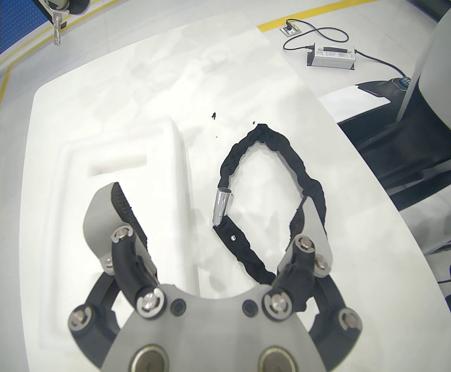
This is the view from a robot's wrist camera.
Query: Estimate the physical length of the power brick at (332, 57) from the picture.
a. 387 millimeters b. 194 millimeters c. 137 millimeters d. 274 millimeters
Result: d. 274 millimeters
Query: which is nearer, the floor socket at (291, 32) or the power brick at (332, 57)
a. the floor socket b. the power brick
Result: b. the power brick
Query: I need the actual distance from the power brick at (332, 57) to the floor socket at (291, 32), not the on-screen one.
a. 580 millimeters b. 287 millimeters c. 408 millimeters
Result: c. 408 millimeters
